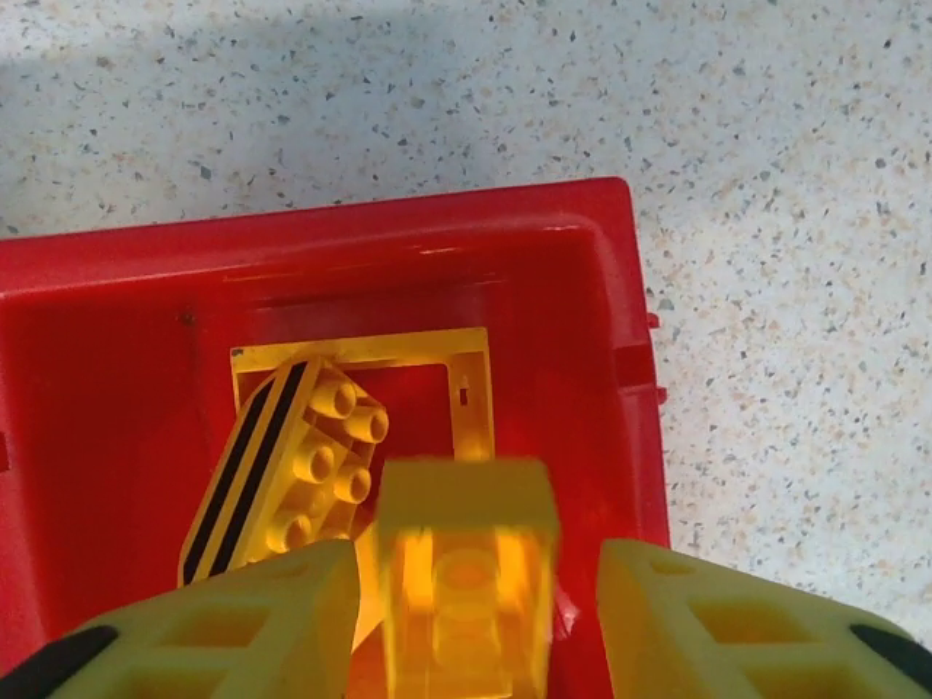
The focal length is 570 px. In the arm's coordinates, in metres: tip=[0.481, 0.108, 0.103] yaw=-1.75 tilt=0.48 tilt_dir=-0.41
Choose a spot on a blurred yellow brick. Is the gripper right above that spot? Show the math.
Blurred yellow brick: pixel (463, 583)
Spot straight below the gripper: (476, 566)
Gap right in the picture: about -0.001 m
Gap up in the picture: about -0.003 m
Picture right, in the arm's axes = (cos(yaw), sin(yaw)) = (cos(-1.75), sin(-1.75)) = (-0.178, -0.984)
Picture up, in the arm's axes = (-sin(yaw), cos(yaw)) = (0.984, -0.178)
Move = gap right * picture right + gap up * picture up = -0.001 * (-0.178, -0.984) + (-0.003) * (0.984, -0.178) = (-0.003, 0.002) m
New position = tip + move = (0.481, 0.108) + (-0.003, 0.002) = (0.478, 0.110) m
Length of the move = sqrt((-0.003)^2 + 0.002^2) = 0.004 m
Lined up (within 0.02 m)? 0.004 < 0.02, so yes
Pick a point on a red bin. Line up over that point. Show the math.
Red bin: pixel (117, 364)
Spot straight below the gripper: (476, 566)
Gap right in the picture: about -0.073 m
Gap up in the picture: about 0.033 m
Picture right, in the arm's axes = (cos(yaw), sin(yaw)) = (cos(-1.75), sin(-1.75)) = (-0.178, -0.984)
Picture up, in the arm's axes = (-sin(yaw), cos(yaw)) = (0.984, -0.178)
Move = gap right * picture right + gap up * picture up = -0.073 * (-0.178, -0.984) + 0.033 * (0.984, -0.178) = (0.045, 0.066) m
New position = tip + move = (0.481, 0.108) + (0.045, 0.066) = (0.526, 0.174) m
Length of the move = sqrt(0.045^2 + 0.066^2) = 0.080 m
Lined up already (within 0.02 m)? 0.080 >= 0.02, so no
